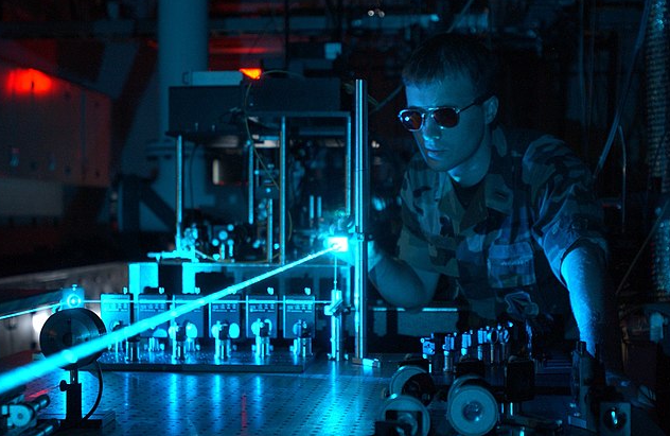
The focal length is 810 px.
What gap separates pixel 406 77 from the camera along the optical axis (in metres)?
2.46

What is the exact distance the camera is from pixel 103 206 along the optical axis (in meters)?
8.74

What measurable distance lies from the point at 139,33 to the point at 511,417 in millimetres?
5965

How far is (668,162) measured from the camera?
3.91m

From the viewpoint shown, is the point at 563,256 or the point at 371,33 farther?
the point at 371,33

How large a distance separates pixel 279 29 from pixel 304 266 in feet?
13.1

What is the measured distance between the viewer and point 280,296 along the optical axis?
2.53 meters

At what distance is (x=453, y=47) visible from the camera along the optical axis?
247cm

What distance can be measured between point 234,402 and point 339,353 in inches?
25.5

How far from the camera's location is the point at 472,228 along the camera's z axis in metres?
2.74

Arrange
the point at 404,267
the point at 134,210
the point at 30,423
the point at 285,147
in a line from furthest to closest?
the point at 134,210 > the point at 285,147 > the point at 404,267 > the point at 30,423

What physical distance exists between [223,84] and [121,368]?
177cm

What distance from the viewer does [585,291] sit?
2.14 meters

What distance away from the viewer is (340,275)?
3419 millimetres

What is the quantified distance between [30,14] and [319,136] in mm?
4662

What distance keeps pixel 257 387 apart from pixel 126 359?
19.5 inches

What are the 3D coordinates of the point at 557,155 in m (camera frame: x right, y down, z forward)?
(0.71, -0.20, 2.57)

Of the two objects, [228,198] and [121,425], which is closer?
[121,425]

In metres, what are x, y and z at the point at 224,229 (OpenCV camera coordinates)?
(-0.51, 0.05, 3.71)

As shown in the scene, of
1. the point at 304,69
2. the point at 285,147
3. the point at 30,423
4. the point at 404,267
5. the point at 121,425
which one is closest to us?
the point at 30,423

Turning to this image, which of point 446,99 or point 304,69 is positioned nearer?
point 446,99

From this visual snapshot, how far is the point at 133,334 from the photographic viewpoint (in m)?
2.22

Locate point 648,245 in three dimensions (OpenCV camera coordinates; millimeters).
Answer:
(1585, 139, 4058)
